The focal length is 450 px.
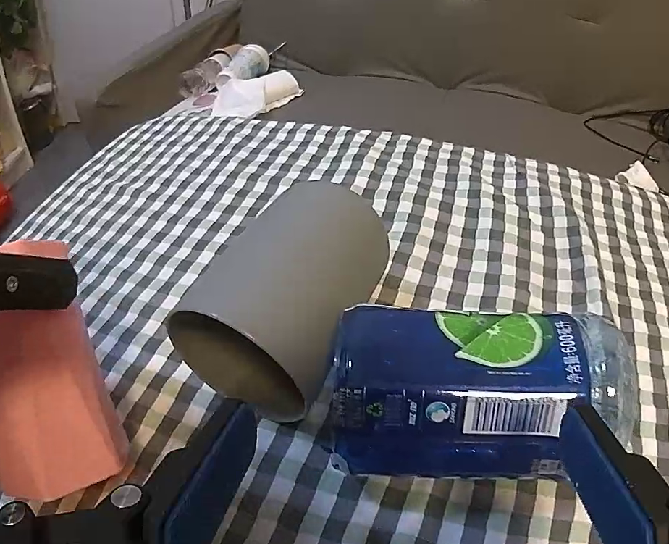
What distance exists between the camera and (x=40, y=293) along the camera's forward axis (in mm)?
136

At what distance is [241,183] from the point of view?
343 mm

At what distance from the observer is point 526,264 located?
10.34 inches

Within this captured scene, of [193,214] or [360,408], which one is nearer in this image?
[360,408]

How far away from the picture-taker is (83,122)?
814 mm

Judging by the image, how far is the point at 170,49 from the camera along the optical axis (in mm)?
923

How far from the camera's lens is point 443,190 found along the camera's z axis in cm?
32.0

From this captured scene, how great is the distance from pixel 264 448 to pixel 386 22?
41.00 inches

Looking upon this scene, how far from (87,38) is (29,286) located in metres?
1.85

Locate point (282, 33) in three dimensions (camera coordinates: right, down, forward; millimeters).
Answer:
(-160, -628, 1065)

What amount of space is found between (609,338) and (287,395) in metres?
0.14

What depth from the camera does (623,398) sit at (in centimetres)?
13.0

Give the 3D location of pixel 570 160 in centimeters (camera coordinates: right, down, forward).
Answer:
(43.8, -21.7, 74.3)

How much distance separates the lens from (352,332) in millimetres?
156

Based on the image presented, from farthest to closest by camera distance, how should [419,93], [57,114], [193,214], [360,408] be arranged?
[57,114], [419,93], [193,214], [360,408]

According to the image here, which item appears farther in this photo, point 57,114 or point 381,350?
point 57,114

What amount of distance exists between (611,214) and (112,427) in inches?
13.99

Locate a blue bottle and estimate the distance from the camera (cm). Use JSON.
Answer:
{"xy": [475, 393], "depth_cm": 13.6}
